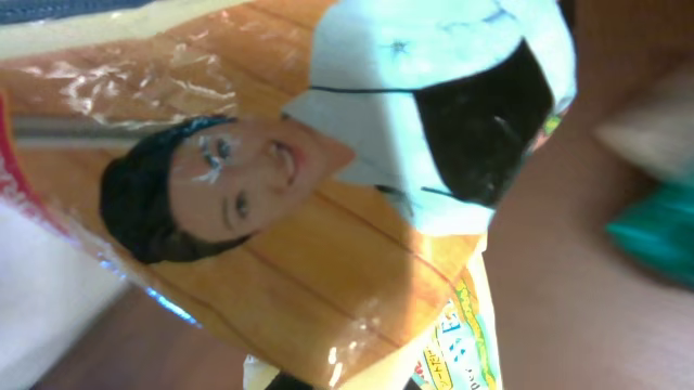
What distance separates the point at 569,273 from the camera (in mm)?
268

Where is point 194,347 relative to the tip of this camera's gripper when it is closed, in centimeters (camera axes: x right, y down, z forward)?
(-14.2, 11.2, 23.9)

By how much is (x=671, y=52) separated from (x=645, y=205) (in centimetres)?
13.2

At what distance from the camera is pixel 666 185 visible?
0.808ft

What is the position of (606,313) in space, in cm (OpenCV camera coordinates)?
(19.5, 8.9, 25.8)

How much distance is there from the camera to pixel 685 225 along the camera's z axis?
0.736ft

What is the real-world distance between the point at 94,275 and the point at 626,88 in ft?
1.653

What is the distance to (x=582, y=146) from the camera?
0.921ft

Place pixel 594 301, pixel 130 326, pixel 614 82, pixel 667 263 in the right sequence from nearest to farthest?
pixel 667 263 → pixel 594 301 → pixel 614 82 → pixel 130 326

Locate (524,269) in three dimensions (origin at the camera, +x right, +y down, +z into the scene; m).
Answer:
(0.143, 0.060, 0.277)

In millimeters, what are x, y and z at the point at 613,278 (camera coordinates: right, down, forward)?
(202, 64, 261)

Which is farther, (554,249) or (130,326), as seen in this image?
(130,326)

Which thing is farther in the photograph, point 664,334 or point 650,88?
point 650,88

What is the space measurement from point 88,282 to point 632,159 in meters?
0.491

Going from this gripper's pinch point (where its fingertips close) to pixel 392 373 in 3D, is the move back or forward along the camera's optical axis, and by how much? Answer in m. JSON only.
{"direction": "back", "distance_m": 0.035}

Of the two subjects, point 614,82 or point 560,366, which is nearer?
point 560,366

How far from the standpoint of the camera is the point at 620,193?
0.881 feet

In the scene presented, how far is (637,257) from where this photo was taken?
25.6 cm

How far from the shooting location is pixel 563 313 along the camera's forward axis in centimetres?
26.5

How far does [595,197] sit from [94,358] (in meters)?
0.491

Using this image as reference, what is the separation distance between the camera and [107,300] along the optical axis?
36.7 centimetres

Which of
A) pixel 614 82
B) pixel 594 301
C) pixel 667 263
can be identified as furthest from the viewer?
pixel 614 82

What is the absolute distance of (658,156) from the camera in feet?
0.873

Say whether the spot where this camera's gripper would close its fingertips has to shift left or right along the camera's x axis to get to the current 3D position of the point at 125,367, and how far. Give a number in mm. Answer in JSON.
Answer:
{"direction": "left", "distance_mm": 219}

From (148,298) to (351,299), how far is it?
0.362 m

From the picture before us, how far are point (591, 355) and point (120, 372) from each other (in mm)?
420

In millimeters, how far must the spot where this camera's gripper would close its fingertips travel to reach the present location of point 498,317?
226
